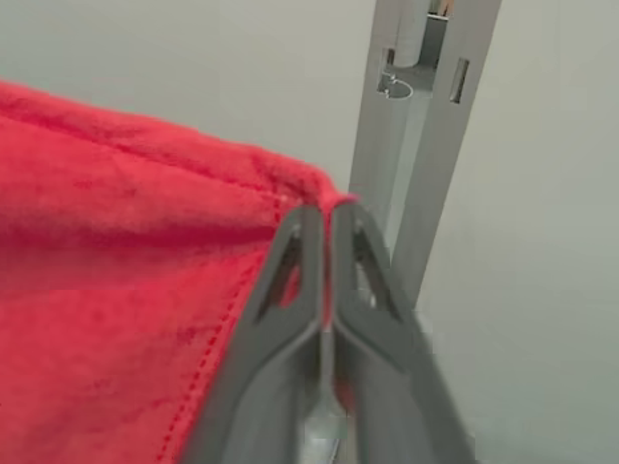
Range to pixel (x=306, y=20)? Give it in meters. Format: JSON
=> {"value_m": 0.477}
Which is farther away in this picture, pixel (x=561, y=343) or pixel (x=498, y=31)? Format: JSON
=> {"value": "pixel (x=561, y=343)"}
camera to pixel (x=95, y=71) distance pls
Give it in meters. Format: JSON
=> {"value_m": 0.548}
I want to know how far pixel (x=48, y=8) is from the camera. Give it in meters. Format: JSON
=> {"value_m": 0.521}
